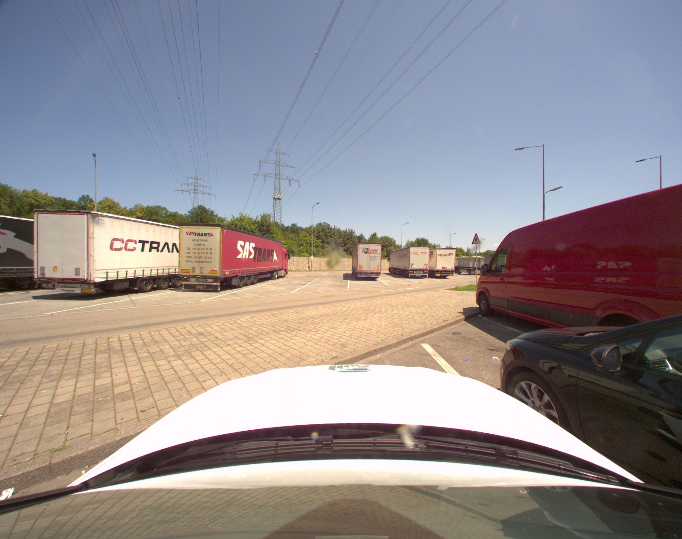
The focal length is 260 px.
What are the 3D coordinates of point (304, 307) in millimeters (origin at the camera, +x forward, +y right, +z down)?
(9564, -1542, 1465)

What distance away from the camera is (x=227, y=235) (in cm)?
1572

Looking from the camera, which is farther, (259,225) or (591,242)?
(259,225)

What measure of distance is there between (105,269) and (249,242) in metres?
8.50

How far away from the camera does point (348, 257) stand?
57801 millimetres

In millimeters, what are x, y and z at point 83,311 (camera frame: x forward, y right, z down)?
(9493, -9742, 1599)

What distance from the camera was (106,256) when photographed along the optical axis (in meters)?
12.1

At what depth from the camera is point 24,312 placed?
29.9 ft

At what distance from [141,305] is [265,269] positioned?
12.2 metres

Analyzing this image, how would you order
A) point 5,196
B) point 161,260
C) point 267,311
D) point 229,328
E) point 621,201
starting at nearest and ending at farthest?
point 621,201 → point 229,328 → point 267,311 → point 161,260 → point 5,196

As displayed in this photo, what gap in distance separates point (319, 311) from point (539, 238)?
6018 millimetres

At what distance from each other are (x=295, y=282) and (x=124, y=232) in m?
12.5

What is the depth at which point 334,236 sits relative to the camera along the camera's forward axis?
5764 centimetres

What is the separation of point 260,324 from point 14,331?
614cm

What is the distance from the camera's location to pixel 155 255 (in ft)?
49.7

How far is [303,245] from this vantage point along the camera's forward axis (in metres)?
51.8

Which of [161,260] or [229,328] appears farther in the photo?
[161,260]

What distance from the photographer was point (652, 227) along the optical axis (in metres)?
3.36

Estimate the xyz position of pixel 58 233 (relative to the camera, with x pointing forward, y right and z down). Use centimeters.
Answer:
(1144, -1291, -153)

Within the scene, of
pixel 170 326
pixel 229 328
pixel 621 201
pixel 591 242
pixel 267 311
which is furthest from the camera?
pixel 267 311

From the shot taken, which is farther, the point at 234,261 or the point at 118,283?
the point at 234,261

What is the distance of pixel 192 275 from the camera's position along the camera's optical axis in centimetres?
1516

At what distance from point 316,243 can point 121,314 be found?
45.6 m
